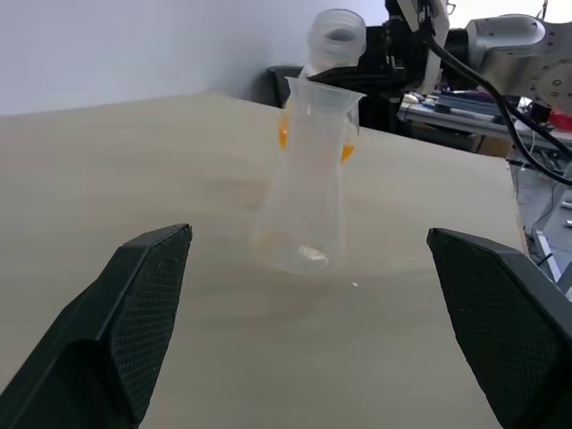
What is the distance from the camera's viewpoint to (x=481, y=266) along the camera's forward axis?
7.7 cm

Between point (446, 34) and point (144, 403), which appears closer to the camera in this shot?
point (144, 403)

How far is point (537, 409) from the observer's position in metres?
0.060

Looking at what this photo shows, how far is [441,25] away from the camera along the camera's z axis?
10.86 inches

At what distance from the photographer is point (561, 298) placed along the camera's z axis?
0.206 ft

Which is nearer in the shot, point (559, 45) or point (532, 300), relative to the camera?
point (532, 300)

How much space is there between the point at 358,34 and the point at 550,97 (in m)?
0.181

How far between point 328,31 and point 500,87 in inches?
6.54

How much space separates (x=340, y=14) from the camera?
0.273m

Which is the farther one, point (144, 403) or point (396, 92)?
point (396, 92)

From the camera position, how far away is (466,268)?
8.3 cm

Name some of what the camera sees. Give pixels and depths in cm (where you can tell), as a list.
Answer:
- flask (337, 30): 27.4 cm
- clear funnel (323, 94)

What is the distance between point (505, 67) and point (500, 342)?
31.6 cm

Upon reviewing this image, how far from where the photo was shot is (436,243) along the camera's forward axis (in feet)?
0.331

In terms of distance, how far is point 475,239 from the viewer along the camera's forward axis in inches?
3.43

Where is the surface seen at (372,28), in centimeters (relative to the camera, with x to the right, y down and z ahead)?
(7.0, -15.3, 28.5)

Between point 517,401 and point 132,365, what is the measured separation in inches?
2.82

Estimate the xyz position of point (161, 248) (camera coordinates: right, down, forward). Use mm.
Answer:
(-28, 8, 80)
